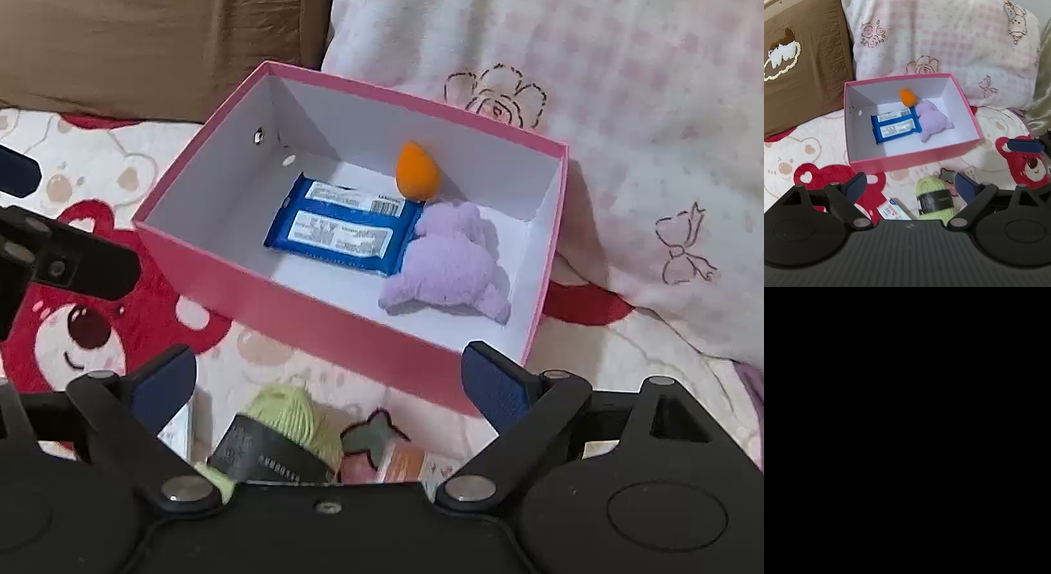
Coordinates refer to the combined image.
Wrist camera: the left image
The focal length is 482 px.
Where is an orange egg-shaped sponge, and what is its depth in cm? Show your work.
Position in the image: (416, 169)
Opposite edges: (412, 201), (424, 151)
Apparent size = sqrt((424 - 412)^2 + (201 - 151)^2) = 51 px
Real size: about 4.5 cm
Depth = focal length * real size / apparent size = 482 * 4.5 / 51 = 42.5 cm
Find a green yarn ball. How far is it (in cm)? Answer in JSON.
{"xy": [284, 408], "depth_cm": 29.0}
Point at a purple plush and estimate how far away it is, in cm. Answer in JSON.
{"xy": [451, 260], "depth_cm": 37.8}
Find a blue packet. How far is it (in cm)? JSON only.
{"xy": [343, 235], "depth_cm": 41.6}
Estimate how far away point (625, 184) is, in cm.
34.3
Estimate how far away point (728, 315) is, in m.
0.304
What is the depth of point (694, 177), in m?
0.308
